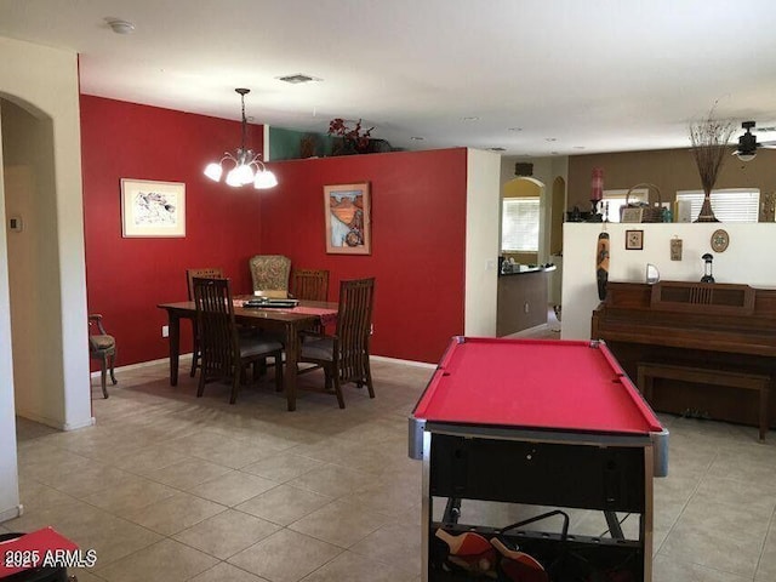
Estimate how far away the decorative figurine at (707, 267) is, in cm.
484.4
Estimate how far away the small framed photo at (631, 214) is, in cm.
532.0
